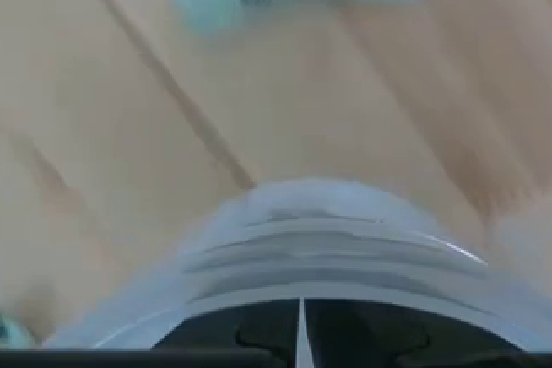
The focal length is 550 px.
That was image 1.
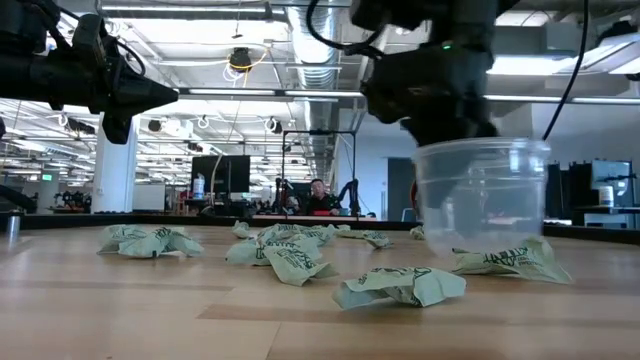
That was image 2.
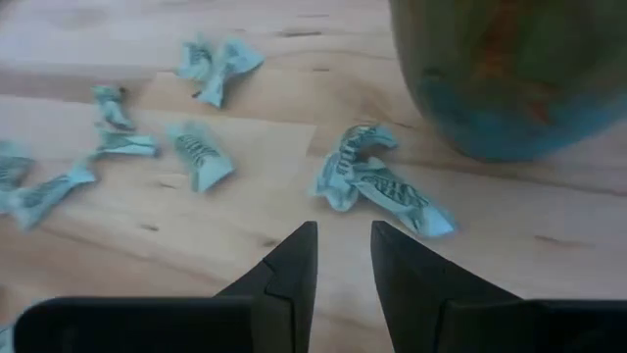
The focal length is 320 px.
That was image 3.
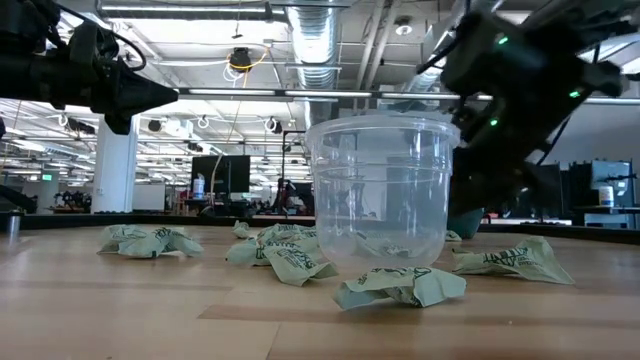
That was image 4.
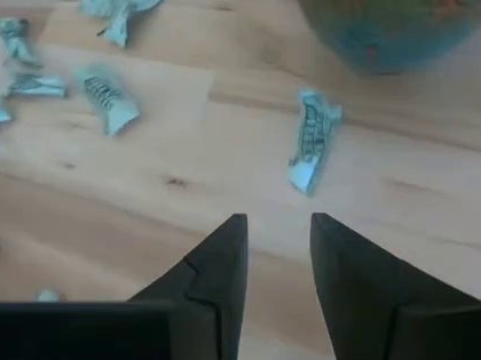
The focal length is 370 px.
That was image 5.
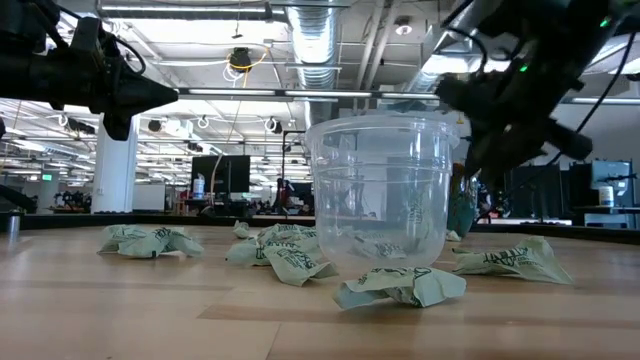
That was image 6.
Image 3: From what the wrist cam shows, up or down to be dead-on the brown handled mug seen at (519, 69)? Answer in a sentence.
In the camera picture, the vertical way to aim at the brown handled mug seen at (519, 69) is up.

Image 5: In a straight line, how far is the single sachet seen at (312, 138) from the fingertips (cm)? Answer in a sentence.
The gap between the jaw tips and the single sachet seen at (312, 138) is about 9.2 cm.

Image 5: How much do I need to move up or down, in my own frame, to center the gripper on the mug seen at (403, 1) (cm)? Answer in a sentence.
Looking through the wrist camera, the vertical separation between the gripper's forward line and the mug seen at (403, 1) is 6.3 cm up.

